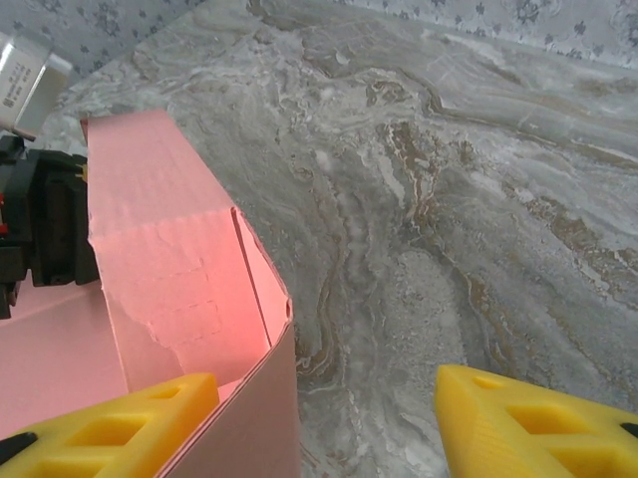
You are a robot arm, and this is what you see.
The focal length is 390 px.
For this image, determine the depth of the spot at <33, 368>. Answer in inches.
about 8 in
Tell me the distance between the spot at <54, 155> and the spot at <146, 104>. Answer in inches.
about 13 in
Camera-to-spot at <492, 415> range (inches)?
about 3 in
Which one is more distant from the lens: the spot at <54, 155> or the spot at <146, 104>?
the spot at <146, 104>
